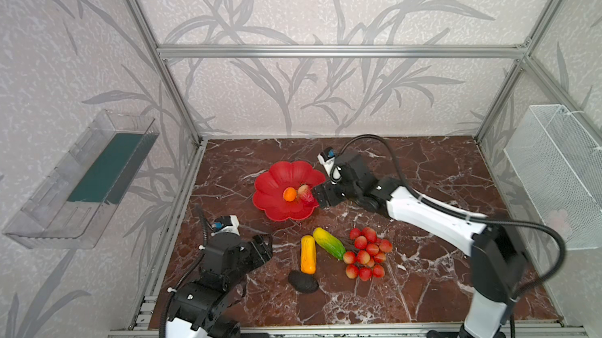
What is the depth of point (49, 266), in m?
0.619
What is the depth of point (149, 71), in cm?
96.0
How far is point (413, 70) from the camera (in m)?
1.050
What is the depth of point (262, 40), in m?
0.955
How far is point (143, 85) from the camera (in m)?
0.931
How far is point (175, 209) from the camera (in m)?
1.061
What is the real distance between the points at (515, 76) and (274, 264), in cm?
101.8
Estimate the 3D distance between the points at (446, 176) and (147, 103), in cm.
106.5
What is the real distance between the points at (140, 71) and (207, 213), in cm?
49.4
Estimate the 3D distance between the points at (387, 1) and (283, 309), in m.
0.930
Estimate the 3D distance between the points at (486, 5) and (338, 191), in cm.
71.2
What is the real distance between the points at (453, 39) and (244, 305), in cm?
103.2
